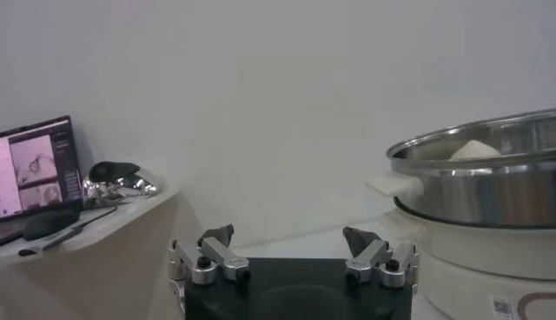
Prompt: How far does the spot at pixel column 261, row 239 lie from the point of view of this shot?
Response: Around 0.778m.

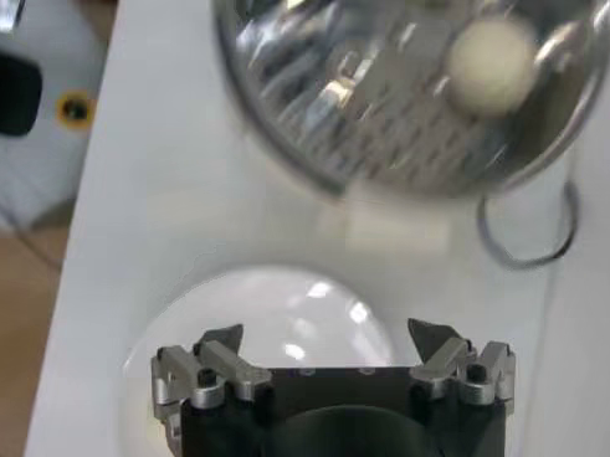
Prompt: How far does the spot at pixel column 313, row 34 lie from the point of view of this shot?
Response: Around 0.329m.

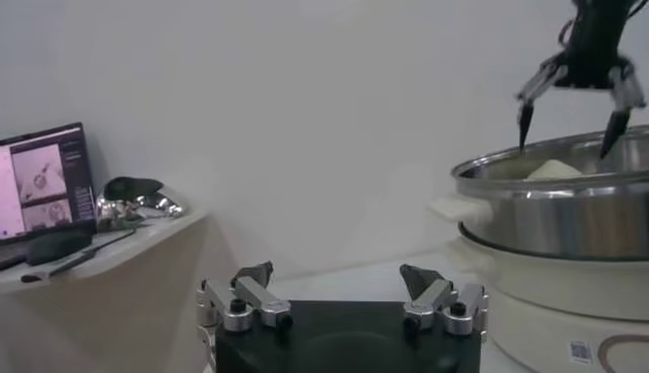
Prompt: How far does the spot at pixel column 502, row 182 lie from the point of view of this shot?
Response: Around 0.316m.

